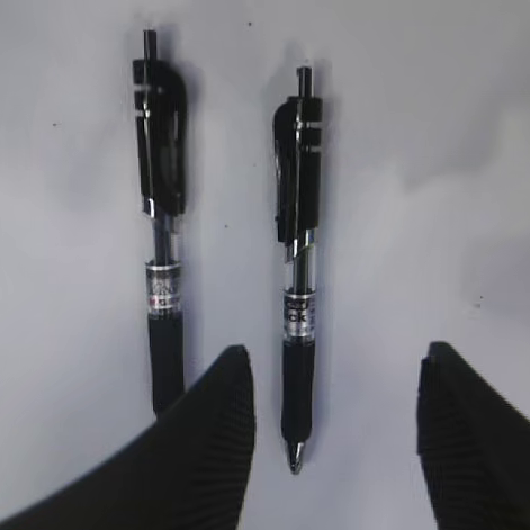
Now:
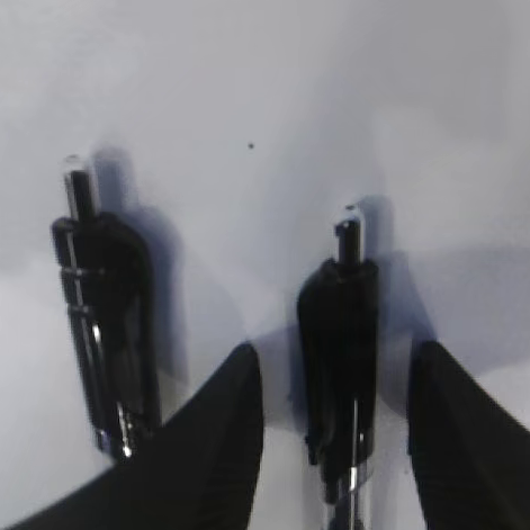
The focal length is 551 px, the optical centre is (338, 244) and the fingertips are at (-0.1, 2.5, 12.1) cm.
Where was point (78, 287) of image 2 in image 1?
[145, 98]
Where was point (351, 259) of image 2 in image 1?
[306, 91]
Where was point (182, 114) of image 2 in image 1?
out of view
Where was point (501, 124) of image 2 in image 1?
out of view
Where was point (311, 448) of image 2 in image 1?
[279, 226]
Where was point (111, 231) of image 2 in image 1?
[167, 65]
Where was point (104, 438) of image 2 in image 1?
[151, 204]
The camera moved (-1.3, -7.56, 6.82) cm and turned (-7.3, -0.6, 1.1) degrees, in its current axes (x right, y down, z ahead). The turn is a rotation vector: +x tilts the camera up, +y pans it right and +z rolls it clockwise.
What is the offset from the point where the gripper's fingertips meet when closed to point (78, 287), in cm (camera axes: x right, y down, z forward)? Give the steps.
Same point in image 1: (145, 98)
Lens distortion: small
With the camera's turn undone = (145, 98) rotated by (7.3, 0.6, -1.1) degrees = (140, 24)
Shift in y = 24 - 287 = -263 px
Pixels from centre = 24 - 244 = -220 px
Depth = (focal length * move down - pixels from centre * move ahead) / shift = (551 * (-7.56) - (-220) * 6.82) / (-263) = (-4165.56 - (-1500.4)) / (-263) = -2665.16 / (-263) = 10.1 cm
Right of the camera = (x - centre x) * depth / focal length = (78 - 338) * 10.1 / 551 = -4.8 cm
Down from the camera = (y - centre y) * depth / focal length = (287 - 244) * 10.1 / 551 = 0.8 cm
Offset = (right, down, depth) - fingertips = (-4.8, 0.8, 10.1) - (-0.1, 2.5, 12.1) = (-4.7, -1.7, -2.0) cm
Would the fingertips close on that exact spot? no
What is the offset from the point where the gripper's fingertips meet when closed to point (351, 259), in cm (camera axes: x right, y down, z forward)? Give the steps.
Same point in image 1: (306, 91)
Lens distortion: small
With the camera's turn undone = (306, 91) rotated by (7.3, 0.6, -1.1) degrees = (307, 13)
Shift in y = 13 - 259 = -246 px
Pixels from centre = 13 - 244 = -231 px
Depth = (focal length * move down - pixels from centre * move ahead) / shift = (551 * (-7.56) - (-231) * 6.82) / (-246) = (-4165.56 - (-1575.42)) / (-246) = -2590.14 / (-246) = 10.5 cm
Right of the camera = (x - centre x) * depth / focal length = (351 - 338) * 10.5 / 551 = 0.2 cm
Down from the camera = (y - centre y) * depth / focal length = (259 - 244) * 10.5 / 551 = 0.3 cm
Offset = (right, down, depth) - fingertips = (0.2, 0.3, 10.5) - (-0.1, 2.5, 12.1) = (0.3, -2.2, -1.6) cm
Would the fingertips close on that exact spot? no
